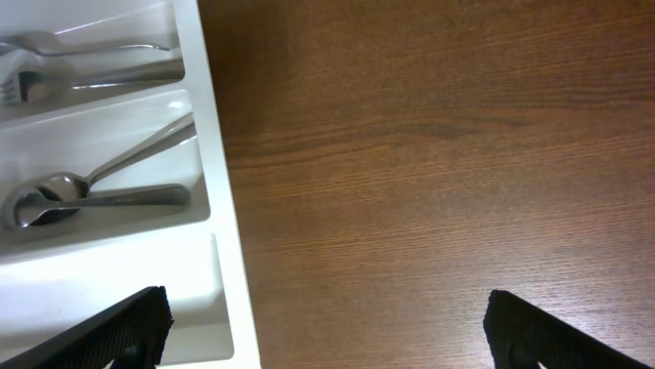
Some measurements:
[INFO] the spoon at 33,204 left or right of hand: left
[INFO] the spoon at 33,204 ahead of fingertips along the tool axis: 19.3 cm
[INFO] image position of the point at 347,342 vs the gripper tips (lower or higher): lower
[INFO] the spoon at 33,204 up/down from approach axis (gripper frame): 7.2 cm down
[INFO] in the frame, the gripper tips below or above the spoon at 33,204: below
